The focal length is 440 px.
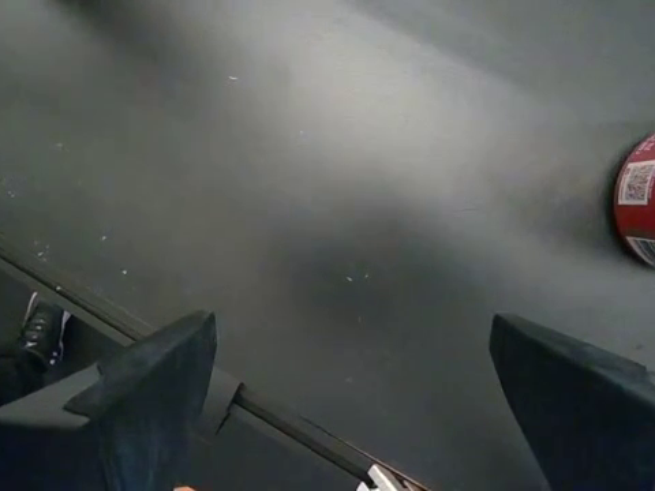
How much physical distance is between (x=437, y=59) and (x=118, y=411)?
0.188m

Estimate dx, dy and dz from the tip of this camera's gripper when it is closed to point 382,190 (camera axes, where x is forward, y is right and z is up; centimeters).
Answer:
(9.5, 1.8, 4.5)

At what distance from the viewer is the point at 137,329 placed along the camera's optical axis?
22.6cm

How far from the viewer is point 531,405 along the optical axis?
91mm

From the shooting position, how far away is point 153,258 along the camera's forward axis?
221 mm

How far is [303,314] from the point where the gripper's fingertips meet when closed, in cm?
10.8

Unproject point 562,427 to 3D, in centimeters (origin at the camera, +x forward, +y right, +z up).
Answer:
(8.2, 4.3, -3.3)

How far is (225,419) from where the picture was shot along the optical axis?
0.226 metres

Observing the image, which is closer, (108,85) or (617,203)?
(617,203)

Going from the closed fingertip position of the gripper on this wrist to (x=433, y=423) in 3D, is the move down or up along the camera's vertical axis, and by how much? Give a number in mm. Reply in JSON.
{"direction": "down", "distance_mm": 66}

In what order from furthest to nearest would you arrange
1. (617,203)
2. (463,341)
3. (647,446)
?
(463,341) → (617,203) → (647,446)

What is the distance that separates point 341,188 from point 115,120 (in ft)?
0.389

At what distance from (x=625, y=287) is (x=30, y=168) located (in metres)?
0.293

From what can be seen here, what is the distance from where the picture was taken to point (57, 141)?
0.726 feet

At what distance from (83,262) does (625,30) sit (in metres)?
0.272

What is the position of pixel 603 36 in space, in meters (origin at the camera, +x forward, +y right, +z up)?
(0.187, 0.115, 0.088)

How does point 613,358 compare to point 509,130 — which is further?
point 509,130

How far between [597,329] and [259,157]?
0.563ft

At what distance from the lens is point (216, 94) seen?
8.24 inches

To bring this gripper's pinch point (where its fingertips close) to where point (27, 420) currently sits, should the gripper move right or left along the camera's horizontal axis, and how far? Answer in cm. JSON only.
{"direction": "left", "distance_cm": 4.4}

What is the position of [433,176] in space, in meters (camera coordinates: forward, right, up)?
(0.201, 0.047, 0.031)

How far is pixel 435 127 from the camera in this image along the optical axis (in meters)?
0.199

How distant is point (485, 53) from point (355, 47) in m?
0.056

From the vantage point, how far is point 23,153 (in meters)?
0.224

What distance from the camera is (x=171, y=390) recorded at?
7.9cm

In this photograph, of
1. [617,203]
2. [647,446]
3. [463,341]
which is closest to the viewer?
[647,446]
